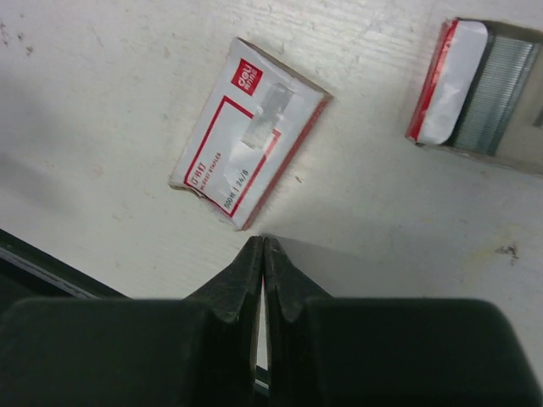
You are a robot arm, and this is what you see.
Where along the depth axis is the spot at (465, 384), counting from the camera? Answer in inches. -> 1.1
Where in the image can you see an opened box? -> (475, 94)
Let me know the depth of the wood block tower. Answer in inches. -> not in view
